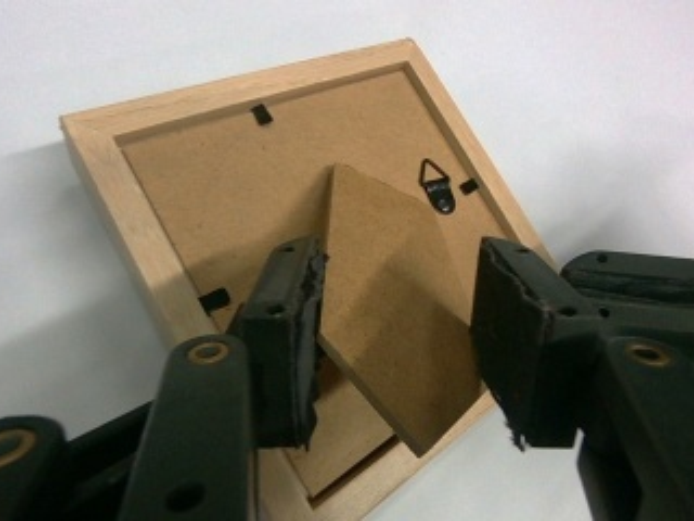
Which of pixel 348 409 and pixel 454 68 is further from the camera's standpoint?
pixel 454 68

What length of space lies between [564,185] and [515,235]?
8.4 cm

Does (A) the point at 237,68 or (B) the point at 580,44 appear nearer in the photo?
(A) the point at 237,68

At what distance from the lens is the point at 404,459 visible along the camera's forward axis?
0.119m

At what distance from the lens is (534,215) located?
0.209m

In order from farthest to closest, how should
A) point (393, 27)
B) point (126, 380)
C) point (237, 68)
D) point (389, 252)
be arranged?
point (393, 27)
point (237, 68)
point (126, 380)
point (389, 252)

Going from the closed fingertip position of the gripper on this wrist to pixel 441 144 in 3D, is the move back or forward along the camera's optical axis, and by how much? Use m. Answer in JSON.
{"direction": "forward", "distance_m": 0.051}

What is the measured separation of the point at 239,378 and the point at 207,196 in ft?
0.244

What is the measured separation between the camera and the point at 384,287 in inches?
3.79

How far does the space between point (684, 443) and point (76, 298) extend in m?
0.138

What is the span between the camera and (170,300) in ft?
0.362

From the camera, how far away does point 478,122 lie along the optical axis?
0.704 ft

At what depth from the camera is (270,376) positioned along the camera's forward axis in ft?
0.238

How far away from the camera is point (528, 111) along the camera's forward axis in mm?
230

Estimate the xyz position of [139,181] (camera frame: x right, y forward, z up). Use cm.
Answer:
(-5.3, 12.0, 2.0)

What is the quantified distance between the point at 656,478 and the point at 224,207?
4.26 inches

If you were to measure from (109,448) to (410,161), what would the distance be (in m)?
0.121

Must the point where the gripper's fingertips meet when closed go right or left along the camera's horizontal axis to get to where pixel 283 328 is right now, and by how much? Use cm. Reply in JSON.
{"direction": "left", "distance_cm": 2.1}

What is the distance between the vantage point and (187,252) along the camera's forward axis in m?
0.119

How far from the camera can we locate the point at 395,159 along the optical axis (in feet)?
0.506

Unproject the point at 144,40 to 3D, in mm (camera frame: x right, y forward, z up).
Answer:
(-71, 165, 77)

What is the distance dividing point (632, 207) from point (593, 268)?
12.9 cm

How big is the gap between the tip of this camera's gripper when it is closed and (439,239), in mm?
21

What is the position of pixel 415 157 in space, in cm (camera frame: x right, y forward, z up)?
(2.3, 15.7, 3.5)

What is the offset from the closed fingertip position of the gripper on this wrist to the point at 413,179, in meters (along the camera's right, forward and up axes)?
(0.010, 0.041, 0.034)

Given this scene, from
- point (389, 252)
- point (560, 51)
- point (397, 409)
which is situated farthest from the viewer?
point (560, 51)

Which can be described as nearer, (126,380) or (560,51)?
(126,380)
